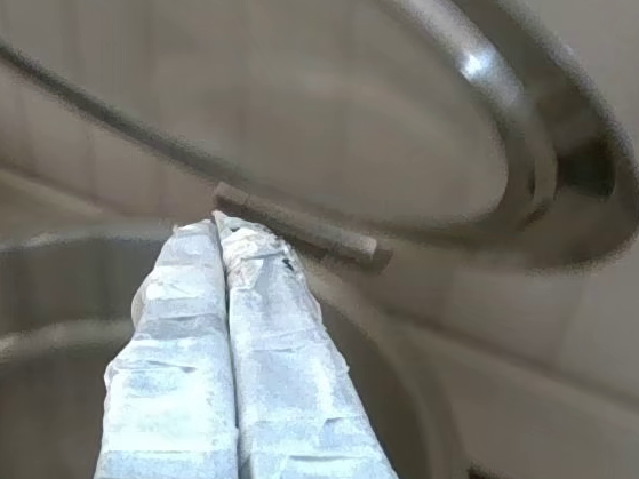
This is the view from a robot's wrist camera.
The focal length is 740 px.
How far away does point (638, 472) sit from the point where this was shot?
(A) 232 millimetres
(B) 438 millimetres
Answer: (B) 438 millimetres
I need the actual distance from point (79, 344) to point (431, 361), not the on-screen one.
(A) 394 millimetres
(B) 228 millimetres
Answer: (B) 228 millimetres
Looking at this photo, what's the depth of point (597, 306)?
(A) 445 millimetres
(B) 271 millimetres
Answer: (A) 445 millimetres
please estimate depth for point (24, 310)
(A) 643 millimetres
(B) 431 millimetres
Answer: (B) 431 millimetres
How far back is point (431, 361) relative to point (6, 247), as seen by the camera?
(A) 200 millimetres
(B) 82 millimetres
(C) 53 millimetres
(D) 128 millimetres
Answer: (B) 82 millimetres
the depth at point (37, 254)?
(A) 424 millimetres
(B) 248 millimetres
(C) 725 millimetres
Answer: (A) 424 millimetres
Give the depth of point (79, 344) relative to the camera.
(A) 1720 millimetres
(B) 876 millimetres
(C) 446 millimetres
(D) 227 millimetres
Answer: (C) 446 millimetres
